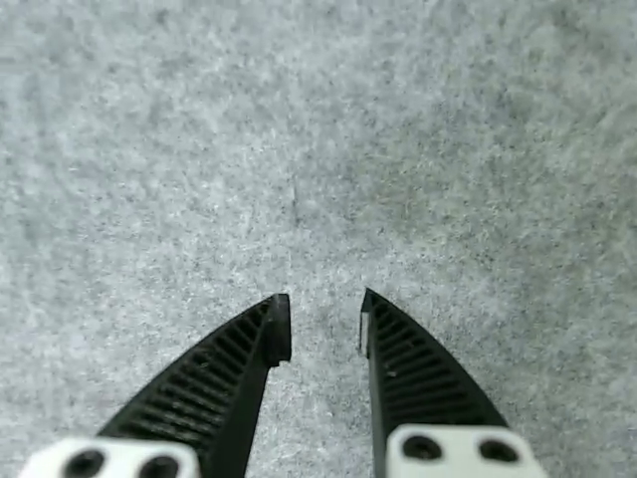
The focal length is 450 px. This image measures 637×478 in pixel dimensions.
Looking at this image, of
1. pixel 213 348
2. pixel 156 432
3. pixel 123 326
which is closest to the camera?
pixel 156 432

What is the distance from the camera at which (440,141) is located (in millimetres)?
143

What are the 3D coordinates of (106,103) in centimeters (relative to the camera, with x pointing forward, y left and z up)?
(14.0, 6.2, 4.0)

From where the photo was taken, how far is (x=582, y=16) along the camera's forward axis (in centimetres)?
13.3

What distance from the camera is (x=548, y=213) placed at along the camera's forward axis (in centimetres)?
15.0

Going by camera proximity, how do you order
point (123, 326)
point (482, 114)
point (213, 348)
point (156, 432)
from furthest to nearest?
point (123, 326)
point (482, 114)
point (213, 348)
point (156, 432)

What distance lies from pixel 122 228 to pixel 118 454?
0.308 feet

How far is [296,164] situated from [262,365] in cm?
6.5

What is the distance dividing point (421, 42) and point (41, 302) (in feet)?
0.501

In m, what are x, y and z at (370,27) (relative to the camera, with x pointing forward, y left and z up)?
(0.134, -0.019, 0.061)

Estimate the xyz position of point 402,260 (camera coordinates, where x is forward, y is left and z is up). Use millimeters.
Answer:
(156, -33, -9)

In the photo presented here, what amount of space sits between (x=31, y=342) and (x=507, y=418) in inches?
7.07

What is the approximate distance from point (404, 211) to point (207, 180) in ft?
0.216

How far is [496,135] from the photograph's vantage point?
0.468ft

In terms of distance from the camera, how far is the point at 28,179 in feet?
0.482

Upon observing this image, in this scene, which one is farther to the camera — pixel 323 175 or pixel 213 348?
pixel 323 175

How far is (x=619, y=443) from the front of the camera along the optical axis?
17.7 cm

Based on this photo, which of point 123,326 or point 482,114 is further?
point 123,326

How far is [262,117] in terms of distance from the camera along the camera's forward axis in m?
0.141

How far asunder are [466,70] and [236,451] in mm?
121

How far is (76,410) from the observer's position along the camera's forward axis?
17.3cm

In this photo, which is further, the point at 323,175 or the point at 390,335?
the point at 323,175

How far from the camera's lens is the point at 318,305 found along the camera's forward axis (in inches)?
6.33
